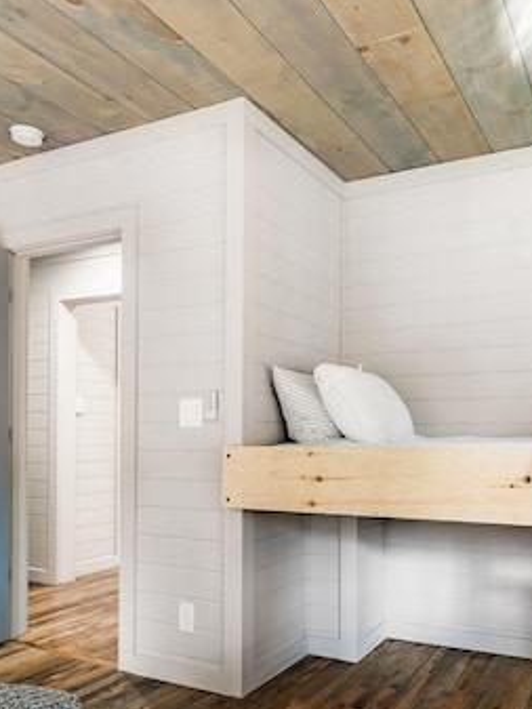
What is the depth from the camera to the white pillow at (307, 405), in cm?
248.6
